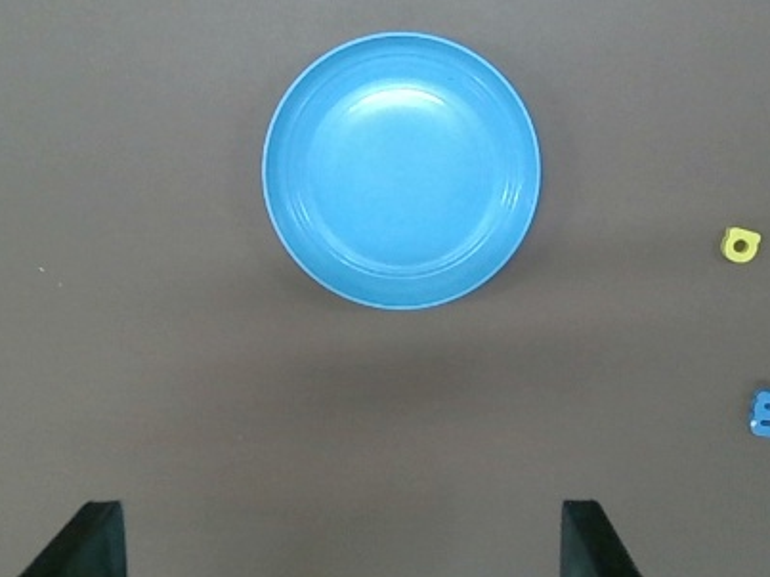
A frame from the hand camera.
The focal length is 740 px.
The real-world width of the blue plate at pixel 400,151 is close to twenty centimetres.
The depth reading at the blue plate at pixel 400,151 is fifty-four centimetres.
